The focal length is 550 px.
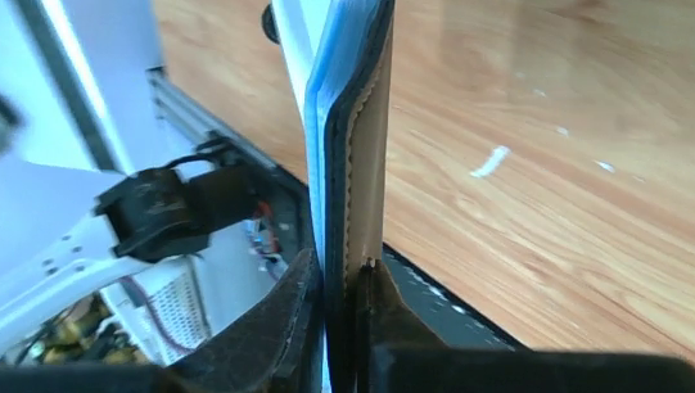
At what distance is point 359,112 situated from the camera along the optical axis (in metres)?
0.10

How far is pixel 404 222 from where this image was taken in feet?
1.31

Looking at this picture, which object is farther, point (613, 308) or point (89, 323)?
point (89, 323)

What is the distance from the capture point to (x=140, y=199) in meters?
0.53

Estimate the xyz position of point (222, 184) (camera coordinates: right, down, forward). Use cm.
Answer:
(-12.8, -1.3, 57.6)

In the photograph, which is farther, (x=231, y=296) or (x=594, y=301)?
(x=231, y=296)

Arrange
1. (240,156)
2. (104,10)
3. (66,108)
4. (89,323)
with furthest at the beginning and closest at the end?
(89,323) → (104,10) → (240,156) → (66,108)

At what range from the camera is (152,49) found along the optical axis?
2.591 feet

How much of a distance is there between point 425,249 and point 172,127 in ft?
1.76

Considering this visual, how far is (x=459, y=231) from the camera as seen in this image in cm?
35.3

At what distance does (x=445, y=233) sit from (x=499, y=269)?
1.87 inches

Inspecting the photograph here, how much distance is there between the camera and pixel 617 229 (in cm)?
25.5

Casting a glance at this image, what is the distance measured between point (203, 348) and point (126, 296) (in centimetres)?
111.6

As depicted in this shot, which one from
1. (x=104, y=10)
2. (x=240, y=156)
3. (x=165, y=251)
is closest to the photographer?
(x=165, y=251)

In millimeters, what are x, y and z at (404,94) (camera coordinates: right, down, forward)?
(36, -65, 351)

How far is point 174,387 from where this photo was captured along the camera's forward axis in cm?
3.6

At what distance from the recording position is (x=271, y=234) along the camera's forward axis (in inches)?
23.77

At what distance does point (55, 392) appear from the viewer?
1.33 inches

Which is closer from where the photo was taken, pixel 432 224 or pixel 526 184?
pixel 526 184

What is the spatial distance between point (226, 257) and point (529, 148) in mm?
605

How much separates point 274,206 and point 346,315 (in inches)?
18.78

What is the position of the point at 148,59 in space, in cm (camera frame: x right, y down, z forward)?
(-28.3, -19.5, 79.3)

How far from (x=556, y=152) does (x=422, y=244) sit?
144 mm
